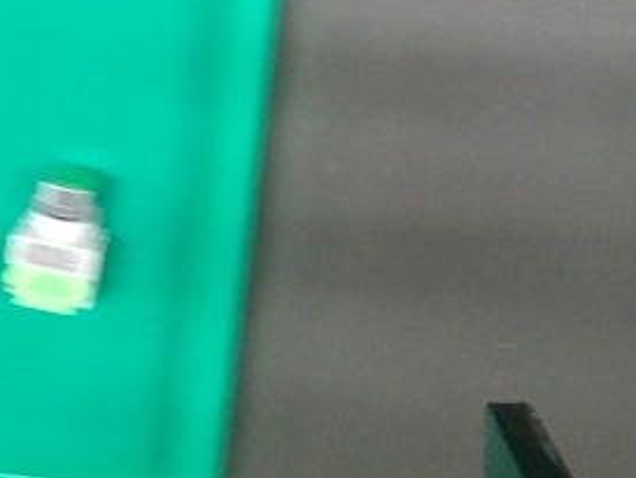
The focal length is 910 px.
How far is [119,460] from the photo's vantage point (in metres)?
0.48

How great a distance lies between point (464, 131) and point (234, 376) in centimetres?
17.0

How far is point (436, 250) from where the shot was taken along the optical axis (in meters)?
0.45

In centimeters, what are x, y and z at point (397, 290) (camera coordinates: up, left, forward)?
(-2.4, -3.9, 45.8)

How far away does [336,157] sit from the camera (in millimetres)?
428

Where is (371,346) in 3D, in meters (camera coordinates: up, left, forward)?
(-0.053, -0.027, 0.469)

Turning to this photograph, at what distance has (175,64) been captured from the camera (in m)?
0.40

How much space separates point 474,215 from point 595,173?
6.2cm

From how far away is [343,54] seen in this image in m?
0.41

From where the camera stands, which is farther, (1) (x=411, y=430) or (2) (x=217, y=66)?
(1) (x=411, y=430)

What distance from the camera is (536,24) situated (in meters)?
0.41

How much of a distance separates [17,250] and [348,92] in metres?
0.17

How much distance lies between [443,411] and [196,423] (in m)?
0.13

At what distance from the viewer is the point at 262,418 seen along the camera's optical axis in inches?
18.98

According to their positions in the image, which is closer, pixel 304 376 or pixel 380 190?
pixel 380 190

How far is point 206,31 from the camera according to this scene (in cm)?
39.8

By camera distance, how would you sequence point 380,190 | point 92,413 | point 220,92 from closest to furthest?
point 220,92 → point 380,190 → point 92,413

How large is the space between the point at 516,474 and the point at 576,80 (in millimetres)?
318

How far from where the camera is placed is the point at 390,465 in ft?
1.64

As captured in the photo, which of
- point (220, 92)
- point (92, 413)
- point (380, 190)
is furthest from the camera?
point (92, 413)

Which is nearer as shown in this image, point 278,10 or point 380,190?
point 278,10

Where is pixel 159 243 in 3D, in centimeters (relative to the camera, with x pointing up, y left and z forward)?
(-0.2, 7.7, 43.7)

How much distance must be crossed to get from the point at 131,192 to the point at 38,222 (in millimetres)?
46
